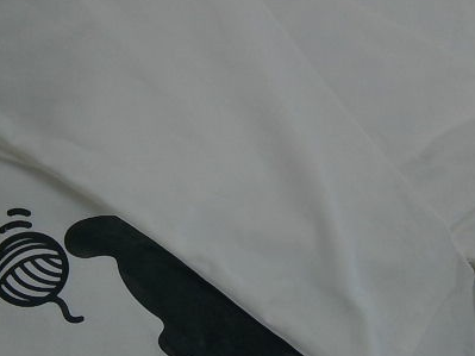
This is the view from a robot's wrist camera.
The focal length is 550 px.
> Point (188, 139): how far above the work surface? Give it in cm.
0.0
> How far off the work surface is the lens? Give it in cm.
24.4
